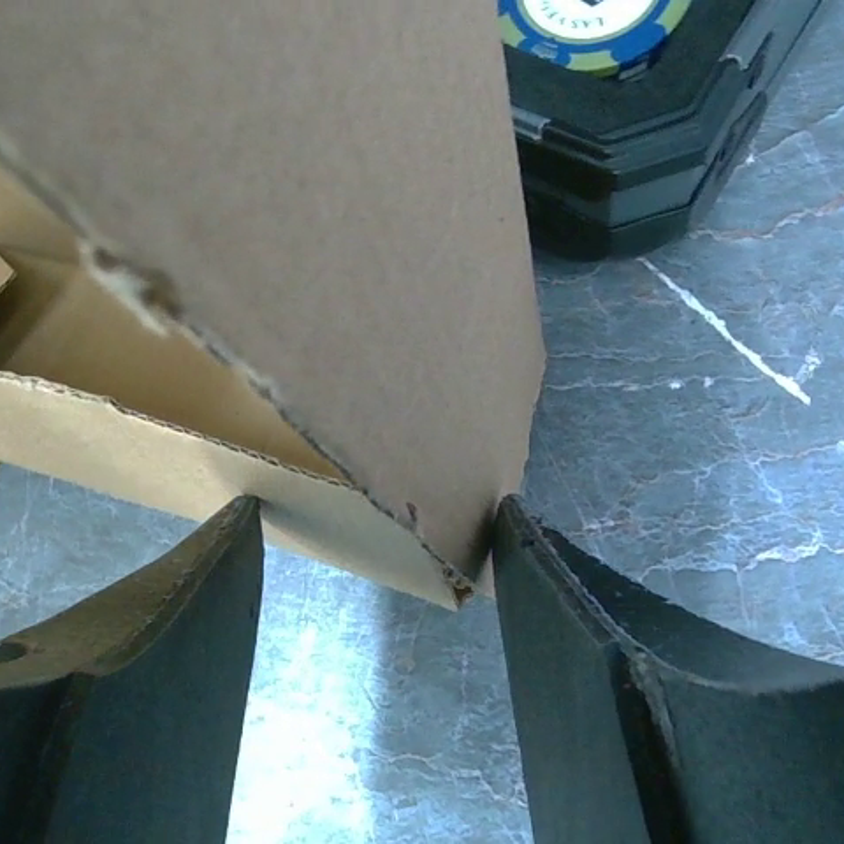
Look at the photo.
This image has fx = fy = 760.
Would a small leftward shift of the gripper, as seen by the wrist camera, take it away from or toward the poker chip at (598, 36)?
away from

If you stood behind the camera looking the way it points, which hand would be on the side of the black case at (628, 145): right or left?
right

